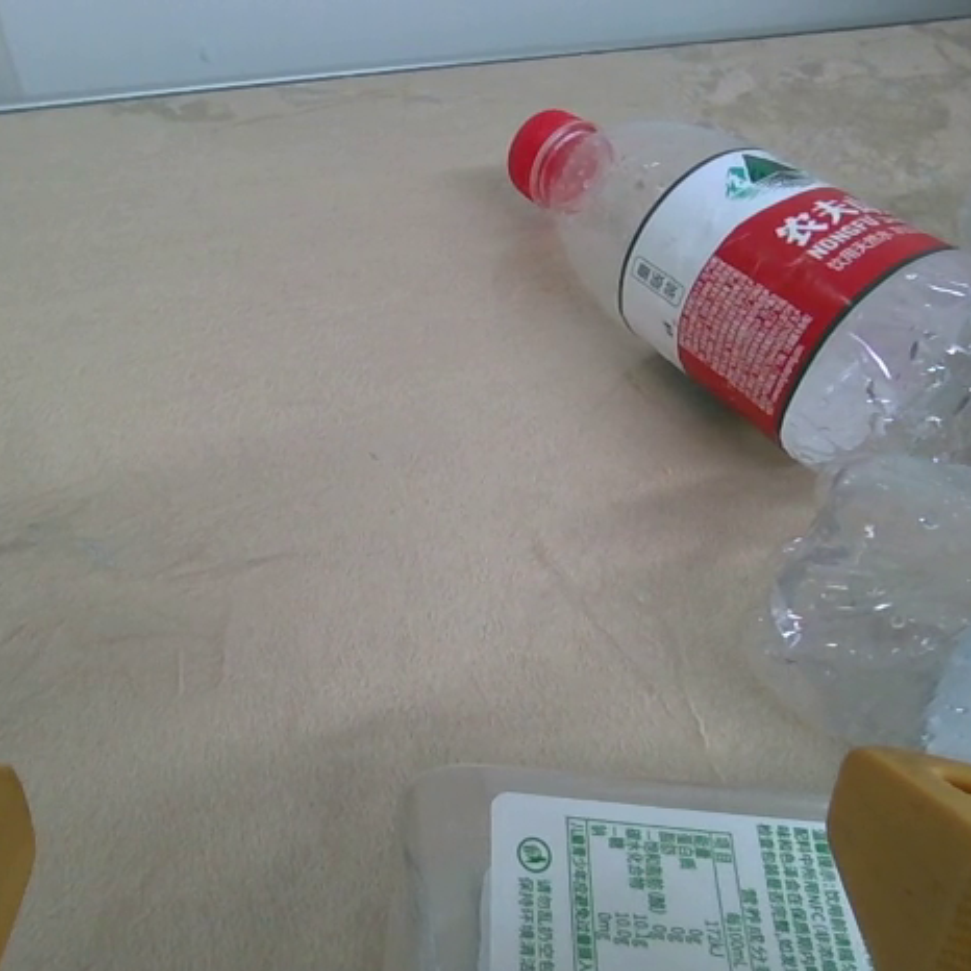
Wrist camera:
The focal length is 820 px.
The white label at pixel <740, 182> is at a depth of 0.214m.
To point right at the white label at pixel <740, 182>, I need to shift 0.085m to the right and 0.052m up.
